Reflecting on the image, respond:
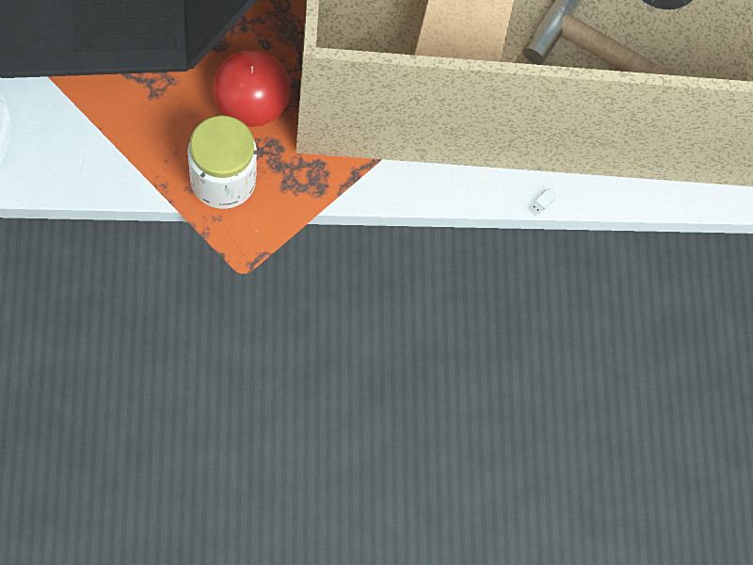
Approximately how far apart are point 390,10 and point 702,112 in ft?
1.28

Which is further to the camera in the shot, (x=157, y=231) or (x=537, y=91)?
(x=157, y=231)

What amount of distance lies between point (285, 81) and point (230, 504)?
2.523 ft

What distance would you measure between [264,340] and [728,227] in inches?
31.77

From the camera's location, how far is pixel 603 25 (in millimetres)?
1675

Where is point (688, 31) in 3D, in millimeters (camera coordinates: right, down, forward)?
(356, -287, 1682)

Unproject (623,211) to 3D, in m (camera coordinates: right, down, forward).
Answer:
(0.269, -0.077, 1.604)

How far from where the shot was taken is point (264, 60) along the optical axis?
1.55 metres

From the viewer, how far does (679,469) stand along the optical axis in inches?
85.67

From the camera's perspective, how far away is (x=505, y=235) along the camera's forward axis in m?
2.28

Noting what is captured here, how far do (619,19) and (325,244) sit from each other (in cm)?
71.2

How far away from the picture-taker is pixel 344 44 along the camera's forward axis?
1.64m

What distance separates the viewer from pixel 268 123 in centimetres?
160.3

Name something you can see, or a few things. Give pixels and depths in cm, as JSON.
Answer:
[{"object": "jar", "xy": [222, 162], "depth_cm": 148.1}]

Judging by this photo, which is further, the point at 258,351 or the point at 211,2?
the point at 258,351

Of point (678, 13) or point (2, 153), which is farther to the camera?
point (678, 13)

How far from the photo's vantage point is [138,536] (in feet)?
6.82

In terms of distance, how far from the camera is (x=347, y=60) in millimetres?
1390
